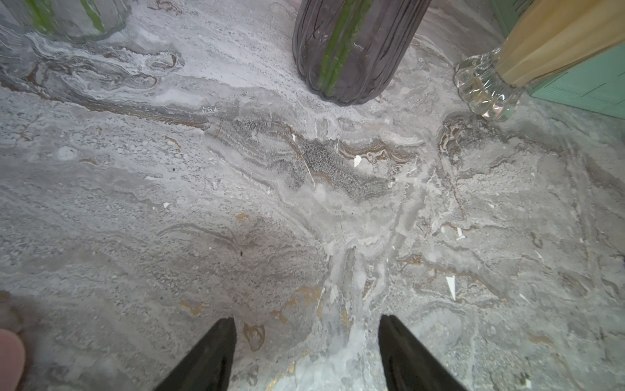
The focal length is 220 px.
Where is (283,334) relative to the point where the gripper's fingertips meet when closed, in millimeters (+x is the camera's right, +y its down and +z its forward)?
(-16, 32, 48)

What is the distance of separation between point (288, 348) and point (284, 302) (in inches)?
1.02

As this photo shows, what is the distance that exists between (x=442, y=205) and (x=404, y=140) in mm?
70

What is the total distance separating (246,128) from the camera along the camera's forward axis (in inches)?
7.13

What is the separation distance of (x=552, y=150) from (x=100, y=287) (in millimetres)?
484

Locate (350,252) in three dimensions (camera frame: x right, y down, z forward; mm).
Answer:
(34, 39, 172)

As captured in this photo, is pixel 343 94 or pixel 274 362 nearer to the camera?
pixel 274 362

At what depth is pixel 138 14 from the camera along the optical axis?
188 millimetres

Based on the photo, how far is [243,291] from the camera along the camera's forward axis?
0.145 meters

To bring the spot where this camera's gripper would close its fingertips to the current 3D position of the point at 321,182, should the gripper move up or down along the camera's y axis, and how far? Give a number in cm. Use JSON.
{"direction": "up", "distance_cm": 6.4}

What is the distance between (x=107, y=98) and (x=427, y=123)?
0.952 ft

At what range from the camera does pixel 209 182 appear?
0.526 ft

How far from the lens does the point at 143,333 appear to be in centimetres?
12.5

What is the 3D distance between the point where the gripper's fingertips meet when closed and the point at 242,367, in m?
0.070

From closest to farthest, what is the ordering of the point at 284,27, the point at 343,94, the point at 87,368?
1. the point at 87,368
2. the point at 343,94
3. the point at 284,27

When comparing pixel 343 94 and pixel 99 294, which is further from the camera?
pixel 343 94

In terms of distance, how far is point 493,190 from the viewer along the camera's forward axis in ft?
0.773

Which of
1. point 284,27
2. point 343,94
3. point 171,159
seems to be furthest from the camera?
point 284,27

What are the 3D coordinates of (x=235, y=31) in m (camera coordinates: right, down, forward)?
(-0.068, -0.151, 0.210)

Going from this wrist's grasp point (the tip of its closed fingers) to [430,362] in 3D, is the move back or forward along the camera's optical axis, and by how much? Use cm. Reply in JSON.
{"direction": "back", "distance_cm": 2.9}

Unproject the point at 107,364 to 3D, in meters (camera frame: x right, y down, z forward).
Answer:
(-0.107, 0.083, 0.117)

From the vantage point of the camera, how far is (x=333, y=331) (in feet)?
0.497

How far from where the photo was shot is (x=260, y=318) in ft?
0.467

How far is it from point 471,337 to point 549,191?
209 mm

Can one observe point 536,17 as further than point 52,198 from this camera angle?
Yes

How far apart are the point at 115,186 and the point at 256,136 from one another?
100 mm

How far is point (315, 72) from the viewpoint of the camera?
0.188 metres
